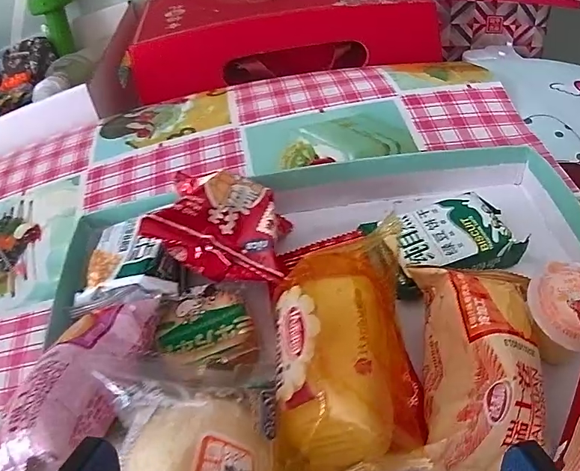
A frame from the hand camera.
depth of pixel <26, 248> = 30.1 cm
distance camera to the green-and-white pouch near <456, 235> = 22.0 cm
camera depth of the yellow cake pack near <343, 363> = 14.5 cm
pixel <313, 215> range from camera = 27.6 cm
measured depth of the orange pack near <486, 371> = 15.8 cm
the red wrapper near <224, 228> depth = 21.6 cm
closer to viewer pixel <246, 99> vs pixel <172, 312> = Pixel <172, 312>
